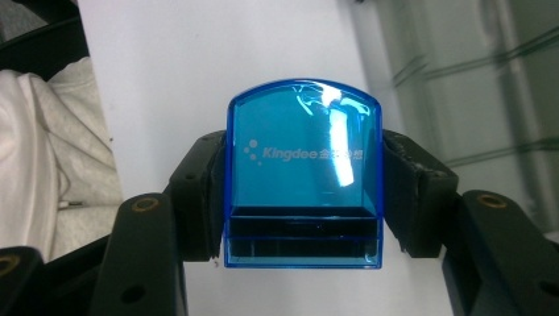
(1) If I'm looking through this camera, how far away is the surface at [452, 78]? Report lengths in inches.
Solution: 5.9 inches
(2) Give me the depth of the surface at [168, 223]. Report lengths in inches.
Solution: 2.6 inches
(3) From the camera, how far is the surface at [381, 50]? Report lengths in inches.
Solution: 6.1 inches
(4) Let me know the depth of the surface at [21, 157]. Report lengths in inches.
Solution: 10.0 inches
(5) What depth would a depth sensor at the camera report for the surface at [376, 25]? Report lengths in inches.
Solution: 6.1 inches
